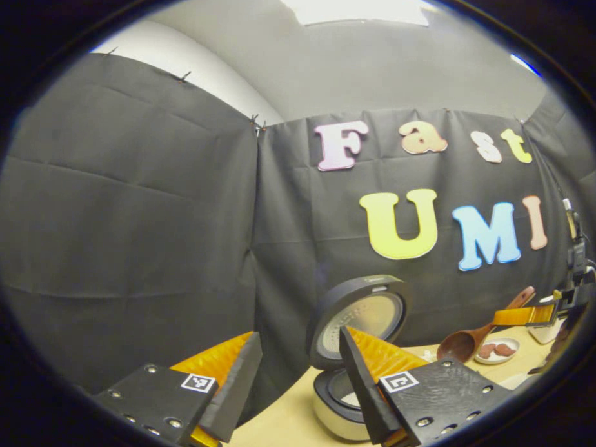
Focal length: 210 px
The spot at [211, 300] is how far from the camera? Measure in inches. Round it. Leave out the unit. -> 29
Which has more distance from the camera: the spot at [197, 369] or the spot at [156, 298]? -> spot at [156, 298]
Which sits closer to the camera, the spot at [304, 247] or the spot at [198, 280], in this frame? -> spot at [198, 280]
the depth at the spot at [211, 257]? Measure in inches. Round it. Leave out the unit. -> 32
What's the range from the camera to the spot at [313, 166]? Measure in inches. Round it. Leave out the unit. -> 42
